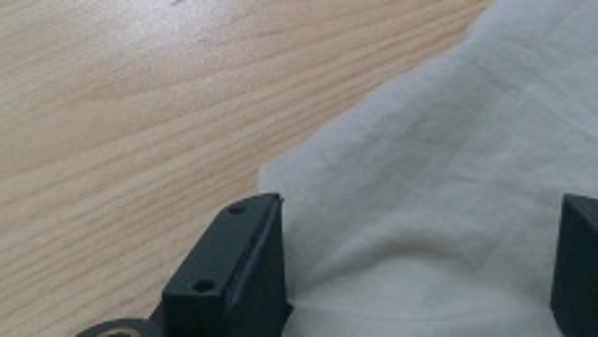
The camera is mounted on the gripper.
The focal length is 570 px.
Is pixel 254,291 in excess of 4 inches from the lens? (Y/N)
N

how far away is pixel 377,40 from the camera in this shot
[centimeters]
14.8 centimeters

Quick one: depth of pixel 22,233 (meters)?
0.128 meters

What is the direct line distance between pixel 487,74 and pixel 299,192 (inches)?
1.7 inches

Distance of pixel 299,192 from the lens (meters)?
0.101 meters

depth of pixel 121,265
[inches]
4.7 inches

